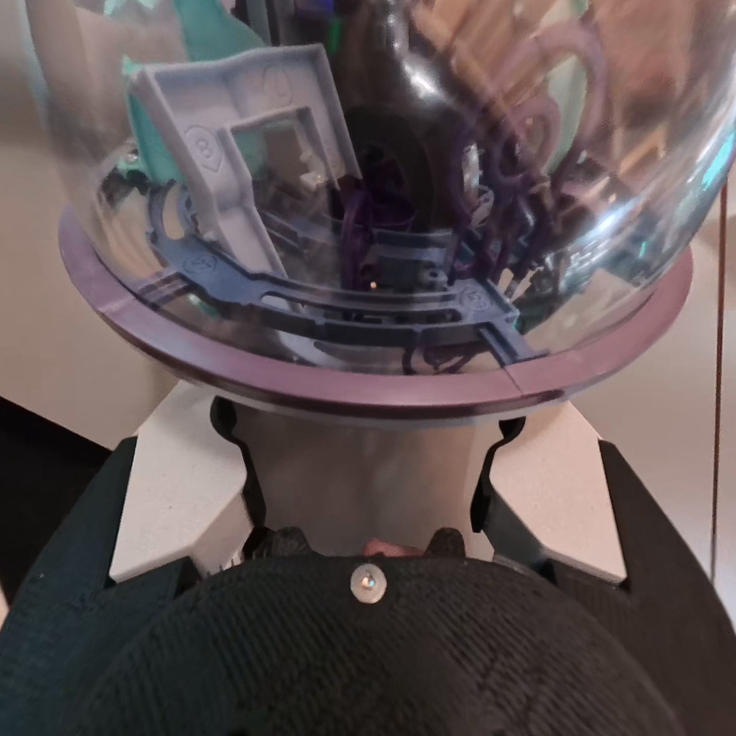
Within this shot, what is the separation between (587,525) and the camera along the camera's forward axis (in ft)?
0.20

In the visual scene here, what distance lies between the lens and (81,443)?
0.12 meters

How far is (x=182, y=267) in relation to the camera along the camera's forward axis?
63mm

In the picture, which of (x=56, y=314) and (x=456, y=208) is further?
(x=56, y=314)

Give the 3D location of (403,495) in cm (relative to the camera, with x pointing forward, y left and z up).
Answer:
(16.1, -1.8, -6.7)

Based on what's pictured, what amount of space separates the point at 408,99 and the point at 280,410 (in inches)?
2.29

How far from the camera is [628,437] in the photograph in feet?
0.77

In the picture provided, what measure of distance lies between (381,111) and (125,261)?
0.196ft

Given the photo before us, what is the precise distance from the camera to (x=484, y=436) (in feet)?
0.61

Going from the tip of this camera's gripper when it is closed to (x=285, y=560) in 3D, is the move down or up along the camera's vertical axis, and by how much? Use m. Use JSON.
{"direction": "down", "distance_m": 0.047}

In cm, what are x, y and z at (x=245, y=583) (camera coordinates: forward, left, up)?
(4.9, 2.0, -3.4)

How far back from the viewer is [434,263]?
59mm

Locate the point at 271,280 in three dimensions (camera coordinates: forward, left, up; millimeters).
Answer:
(61, 19, 17)

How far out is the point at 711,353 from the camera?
304 millimetres

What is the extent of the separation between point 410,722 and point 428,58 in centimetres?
9.3

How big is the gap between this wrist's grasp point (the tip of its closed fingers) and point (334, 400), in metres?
0.10

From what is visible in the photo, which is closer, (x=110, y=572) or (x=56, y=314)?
(x=110, y=572)

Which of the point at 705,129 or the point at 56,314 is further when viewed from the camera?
the point at 56,314

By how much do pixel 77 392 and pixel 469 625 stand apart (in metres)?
0.16

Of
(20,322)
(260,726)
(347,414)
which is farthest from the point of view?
(20,322)

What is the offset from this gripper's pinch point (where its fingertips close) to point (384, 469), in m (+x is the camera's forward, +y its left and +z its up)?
(0.008, -0.008, -0.067)

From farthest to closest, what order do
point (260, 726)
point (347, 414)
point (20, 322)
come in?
point (20, 322) → point (347, 414) → point (260, 726)

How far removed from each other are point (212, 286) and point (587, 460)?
9.4cm

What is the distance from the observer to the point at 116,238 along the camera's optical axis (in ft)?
0.22

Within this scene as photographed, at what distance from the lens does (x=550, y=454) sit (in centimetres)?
7.7

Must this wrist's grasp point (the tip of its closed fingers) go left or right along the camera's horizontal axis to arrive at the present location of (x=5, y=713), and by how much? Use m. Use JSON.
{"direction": "left", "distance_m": 0.047}

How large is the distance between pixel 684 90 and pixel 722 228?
20.55 inches
